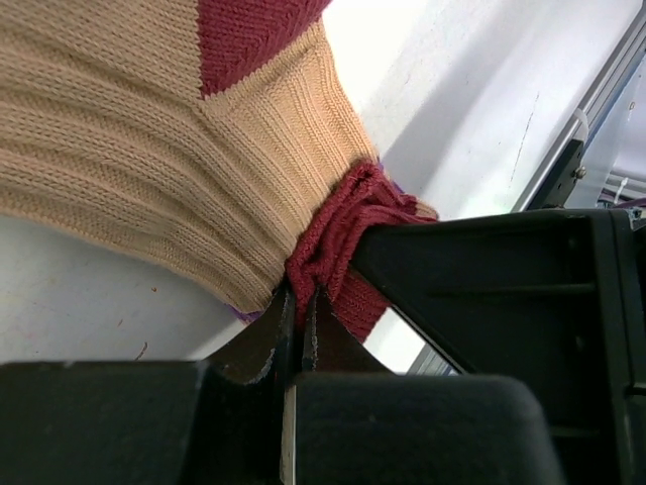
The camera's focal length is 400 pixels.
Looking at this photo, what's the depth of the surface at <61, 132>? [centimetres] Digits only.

8.0

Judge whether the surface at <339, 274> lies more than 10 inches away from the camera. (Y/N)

N

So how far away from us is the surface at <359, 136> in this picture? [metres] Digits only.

0.138

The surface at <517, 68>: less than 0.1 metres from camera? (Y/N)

N

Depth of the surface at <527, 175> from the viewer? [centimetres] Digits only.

32.6

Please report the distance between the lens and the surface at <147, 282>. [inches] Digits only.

4.4

